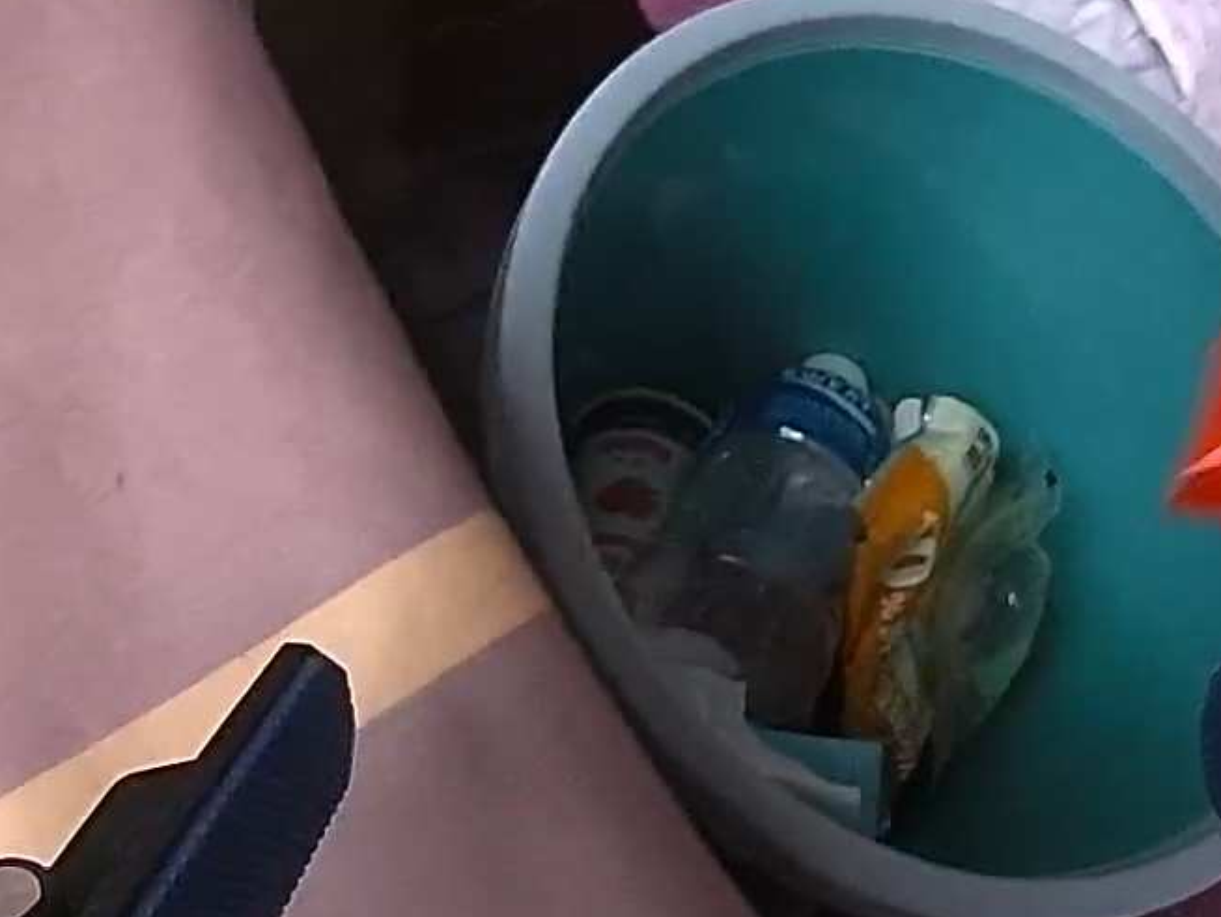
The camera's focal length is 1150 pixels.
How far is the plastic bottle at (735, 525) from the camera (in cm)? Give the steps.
True size ~ 5.5 cm
Edge pixels: (672, 511), (852, 552)
Apparent size = sqrt((852 - 672)**2 + (552 - 511)**2) = 185 px
Distance = focal length * true size / apparent size = 1150 * 5.5 / 185 = 34.2 cm
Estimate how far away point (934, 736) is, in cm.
36.6
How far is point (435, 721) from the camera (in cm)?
13.2
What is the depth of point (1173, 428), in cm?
34.9
